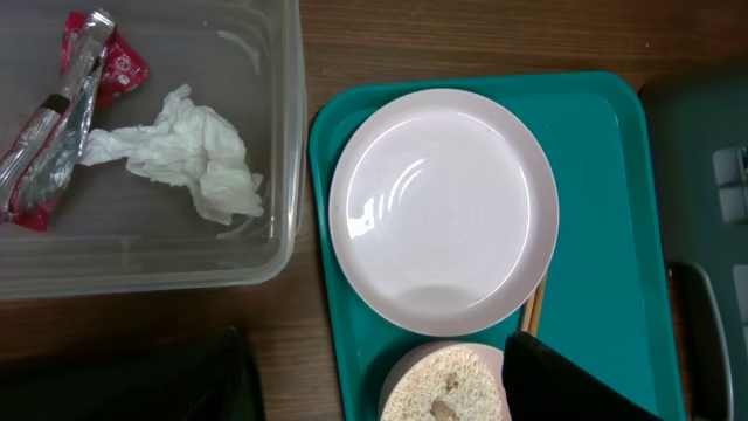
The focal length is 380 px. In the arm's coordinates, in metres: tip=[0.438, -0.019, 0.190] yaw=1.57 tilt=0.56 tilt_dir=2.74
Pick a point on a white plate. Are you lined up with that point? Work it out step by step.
White plate: at (445, 199)
Where the gripper would land: (311, 269)
Offset right in the image ≈ 0.104 m
Offset up in the image ≈ 0.055 m
Image right, in the arm's axes = (cos(yaw), sin(yaw)) = (cos(1.57), sin(1.57)) = (0.001, 1.000)
Image up, in the arm's axes = (-sin(yaw), cos(yaw)) = (-1.000, 0.001)
Move = offset right × image right + offset up × image up = 0.104 × (0.001, 1.000) + 0.055 × (-1.000, 0.001) = (-0.055, 0.104) m
Target = tip + move = (0.438, -0.019) + (-0.055, 0.104) = (0.383, 0.085) m
Length of the move = √((-0.055)² + 0.104²) = 0.118 m
Lined up (within 0.02 m)? 0.118 ≥ 0.02, so no
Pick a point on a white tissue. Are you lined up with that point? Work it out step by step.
White tissue: at (185, 151)
Where the gripper would land: (311, 269)
Offset right in the image ≈ -0.080 m
Offset up in the image ≈ 0.075 m
Image right, in the arm's axes = (cos(yaw), sin(yaw)) = (cos(1.57), sin(1.57)) = (0.001, 1.000)
Image up, in the arm's axes = (-sin(yaw), cos(yaw)) = (-1.000, 0.001)
Move = offset right × image right + offset up × image up = -0.080 × (0.001, 1.000) + 0.075 × (-1.000, 0.001) = (-0.075, -0.080) m
Target = tip + move = (0.438, -0.019) + (-0.075, -0.080) = (0.363, -0.099) m
Length of the move = √((-0.075)² + (-0.080)²) = 0.110 m
Lined up (within 0.02 m)? 0.110 ≥ 0.02, so no
